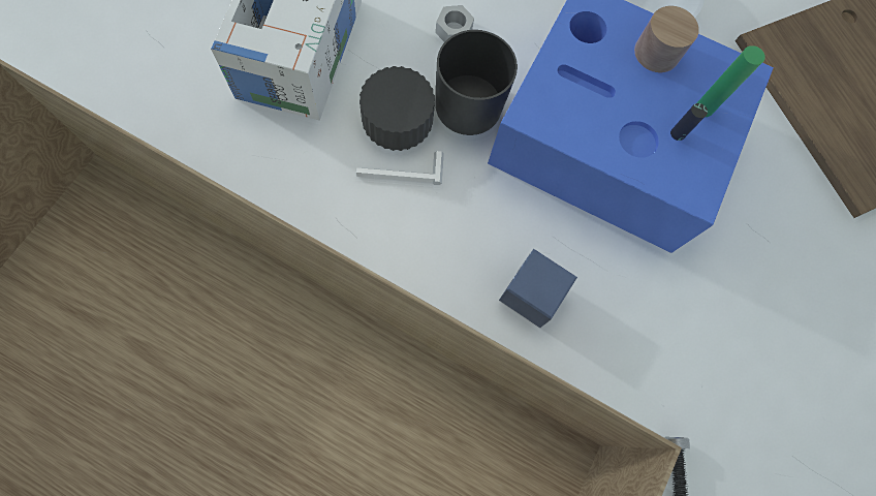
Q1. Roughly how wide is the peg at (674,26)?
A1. roughly 3cm

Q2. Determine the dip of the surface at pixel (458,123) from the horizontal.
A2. roughly 87°

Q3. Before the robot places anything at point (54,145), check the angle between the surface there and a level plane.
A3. roughly 90°

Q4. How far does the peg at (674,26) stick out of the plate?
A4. roughly 3cm

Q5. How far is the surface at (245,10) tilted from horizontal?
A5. roughly 90°

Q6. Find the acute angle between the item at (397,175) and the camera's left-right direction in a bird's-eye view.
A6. roughly 4°

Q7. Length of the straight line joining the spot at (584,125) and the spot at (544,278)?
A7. roughly 10cm

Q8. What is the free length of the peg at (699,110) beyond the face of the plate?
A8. roughly 3cm

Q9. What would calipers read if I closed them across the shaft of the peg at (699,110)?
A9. roughly 1cm

